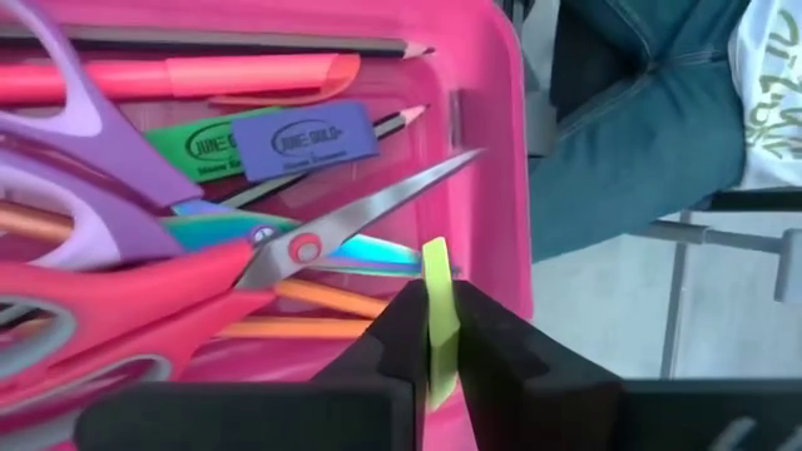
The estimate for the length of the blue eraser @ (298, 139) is 0.05 metres.
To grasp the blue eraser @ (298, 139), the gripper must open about 0.02 metres.
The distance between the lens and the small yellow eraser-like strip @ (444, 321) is 0.09 metres.
